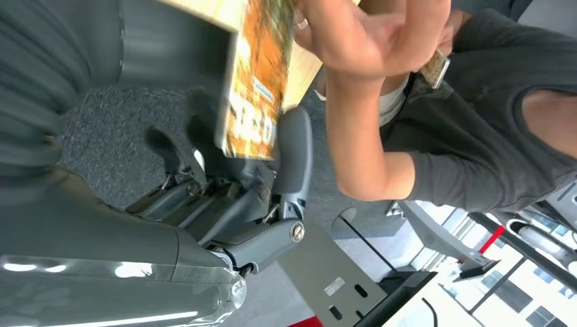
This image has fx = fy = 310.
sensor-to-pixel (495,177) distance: 36.4cm
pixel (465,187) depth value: 36.5cm
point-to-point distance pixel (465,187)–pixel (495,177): 3.8cm
